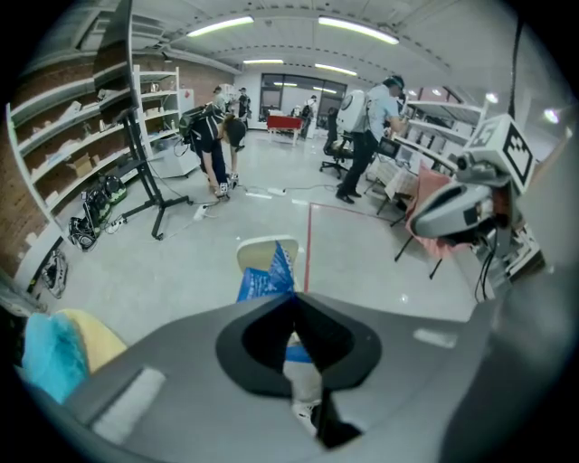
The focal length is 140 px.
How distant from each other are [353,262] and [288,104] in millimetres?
6503

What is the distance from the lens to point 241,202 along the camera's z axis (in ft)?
4.742

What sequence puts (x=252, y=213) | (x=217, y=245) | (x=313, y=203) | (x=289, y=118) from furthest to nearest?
1. (x=289, y=118)
2. (x=313, y=203)
3. (x=252, y=213)
4. (x=217, y=245)

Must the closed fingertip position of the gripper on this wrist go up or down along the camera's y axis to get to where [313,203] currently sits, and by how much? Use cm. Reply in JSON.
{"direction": "up", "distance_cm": 31.9}

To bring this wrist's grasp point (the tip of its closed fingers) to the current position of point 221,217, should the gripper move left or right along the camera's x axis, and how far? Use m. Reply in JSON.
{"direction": "left", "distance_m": 0.690}

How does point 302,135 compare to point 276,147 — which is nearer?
point 276,147

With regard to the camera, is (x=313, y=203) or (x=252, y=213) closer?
(x=252, y=213)

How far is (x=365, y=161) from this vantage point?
1.385 metres

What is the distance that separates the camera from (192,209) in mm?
1263

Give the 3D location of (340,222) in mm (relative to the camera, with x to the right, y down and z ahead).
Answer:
(530, -24, 1417)

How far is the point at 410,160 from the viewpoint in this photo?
124.7 centimetres

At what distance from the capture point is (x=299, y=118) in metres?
2.992

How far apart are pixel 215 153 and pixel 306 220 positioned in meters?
1.197

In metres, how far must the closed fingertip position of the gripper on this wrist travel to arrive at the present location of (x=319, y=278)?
0.921

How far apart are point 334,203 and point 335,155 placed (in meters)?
1.059

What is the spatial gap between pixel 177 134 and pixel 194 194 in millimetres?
2337

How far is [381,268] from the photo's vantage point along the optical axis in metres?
1.059

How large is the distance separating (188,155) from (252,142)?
2226mm

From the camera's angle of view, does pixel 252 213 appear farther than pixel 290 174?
No

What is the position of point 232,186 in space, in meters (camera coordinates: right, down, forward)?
(-0.708, -0.460, 1.525)

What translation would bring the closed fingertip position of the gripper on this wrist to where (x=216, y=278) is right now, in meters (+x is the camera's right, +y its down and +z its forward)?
(-0.518, 0.317, 0.720)

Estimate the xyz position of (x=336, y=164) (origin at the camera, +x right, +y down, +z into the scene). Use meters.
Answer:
(0.852, -1.163, 2.403)

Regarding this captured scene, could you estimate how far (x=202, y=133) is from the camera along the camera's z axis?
3.335 feet

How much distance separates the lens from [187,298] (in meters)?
0.692

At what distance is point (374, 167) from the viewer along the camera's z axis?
5.571 feet

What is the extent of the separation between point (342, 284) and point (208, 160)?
5.337 feet

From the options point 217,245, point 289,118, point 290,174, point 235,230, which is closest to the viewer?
point 217,245
